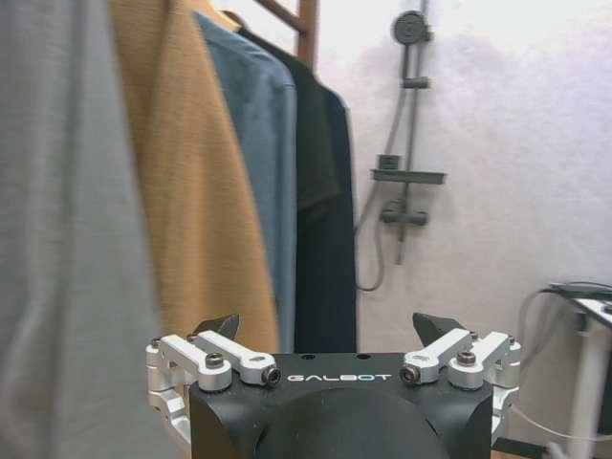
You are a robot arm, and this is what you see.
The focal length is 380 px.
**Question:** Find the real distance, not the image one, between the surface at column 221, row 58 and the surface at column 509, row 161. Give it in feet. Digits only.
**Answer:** 4.4

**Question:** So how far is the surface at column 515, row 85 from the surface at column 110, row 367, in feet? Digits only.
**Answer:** 5.4

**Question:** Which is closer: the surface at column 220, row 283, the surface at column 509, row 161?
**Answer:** surface at column 220, row 283

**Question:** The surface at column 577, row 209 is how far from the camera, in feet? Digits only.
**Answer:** 4.7

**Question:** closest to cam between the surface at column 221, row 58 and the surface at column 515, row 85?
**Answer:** surface at column 221, row 58

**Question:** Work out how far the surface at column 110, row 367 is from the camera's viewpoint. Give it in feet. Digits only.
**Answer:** 0.7

